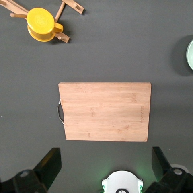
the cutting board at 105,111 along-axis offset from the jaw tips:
42 centimeters.
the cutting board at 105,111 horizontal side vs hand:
Left.
